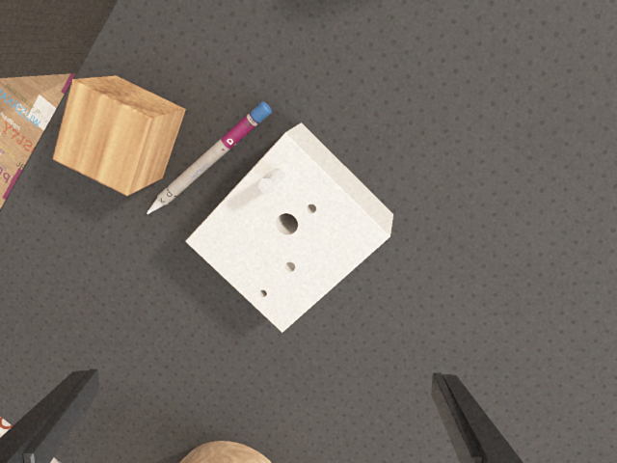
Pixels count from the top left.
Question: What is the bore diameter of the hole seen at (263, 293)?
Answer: 0.005 m

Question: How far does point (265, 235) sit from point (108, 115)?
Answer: 0.111 m

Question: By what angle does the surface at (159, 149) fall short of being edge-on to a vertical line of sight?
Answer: 0 deg

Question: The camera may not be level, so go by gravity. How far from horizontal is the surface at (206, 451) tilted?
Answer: 78 deg

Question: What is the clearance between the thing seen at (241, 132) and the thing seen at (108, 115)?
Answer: 0.007 m

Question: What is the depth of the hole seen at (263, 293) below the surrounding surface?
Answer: 0.006 m

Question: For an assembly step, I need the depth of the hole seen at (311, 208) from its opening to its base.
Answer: 0.006 m

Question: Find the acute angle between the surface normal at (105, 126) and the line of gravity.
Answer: 0 deg

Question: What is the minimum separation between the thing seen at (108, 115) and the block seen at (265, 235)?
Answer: 0.042 m

